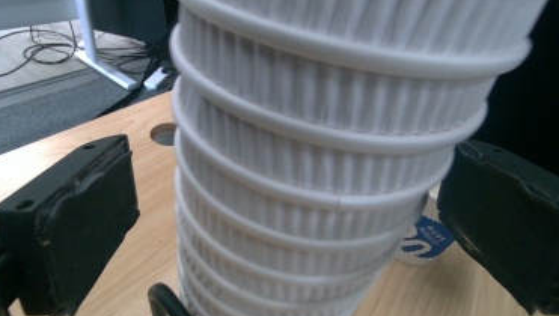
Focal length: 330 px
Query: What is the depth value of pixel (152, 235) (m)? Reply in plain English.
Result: It's 0.289 meters away.
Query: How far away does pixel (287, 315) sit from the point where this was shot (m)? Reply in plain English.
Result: Looks like 0.101 meters.
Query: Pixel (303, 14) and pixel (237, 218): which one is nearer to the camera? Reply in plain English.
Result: Pixel (303, 14) sits closer.
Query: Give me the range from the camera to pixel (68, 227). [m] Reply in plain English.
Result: Estimated at 0.066 meters.
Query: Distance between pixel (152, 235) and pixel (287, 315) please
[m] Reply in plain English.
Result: Around 0.221 meters.
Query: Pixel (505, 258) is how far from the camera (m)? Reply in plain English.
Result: Roughly 0.078 meters from the viewpoint.
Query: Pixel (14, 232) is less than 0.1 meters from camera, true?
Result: Yes.
